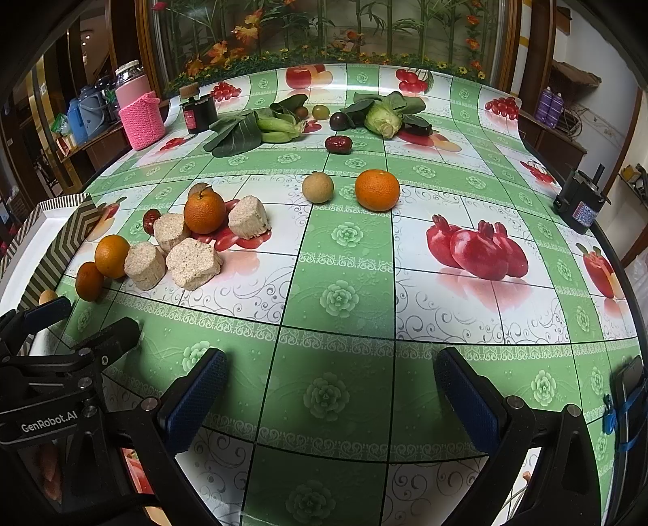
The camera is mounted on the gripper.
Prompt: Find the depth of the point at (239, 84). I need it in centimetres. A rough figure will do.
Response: 37

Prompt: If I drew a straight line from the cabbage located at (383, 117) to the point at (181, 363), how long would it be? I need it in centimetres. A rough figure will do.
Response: 31

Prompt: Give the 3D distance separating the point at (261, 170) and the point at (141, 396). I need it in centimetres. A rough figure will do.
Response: 21

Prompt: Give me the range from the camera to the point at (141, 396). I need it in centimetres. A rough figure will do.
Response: 9

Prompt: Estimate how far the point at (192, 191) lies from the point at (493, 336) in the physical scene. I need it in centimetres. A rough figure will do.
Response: 23

